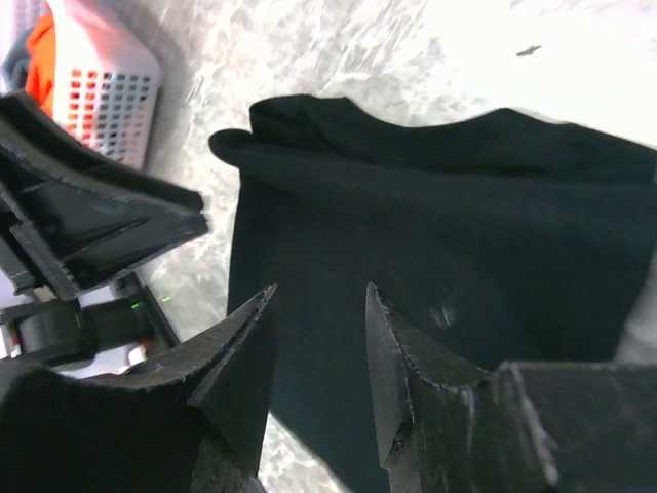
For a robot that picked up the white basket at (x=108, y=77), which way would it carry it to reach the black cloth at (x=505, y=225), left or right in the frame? right
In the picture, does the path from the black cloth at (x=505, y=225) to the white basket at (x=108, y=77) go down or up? up
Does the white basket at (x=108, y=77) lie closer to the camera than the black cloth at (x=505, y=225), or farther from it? farther
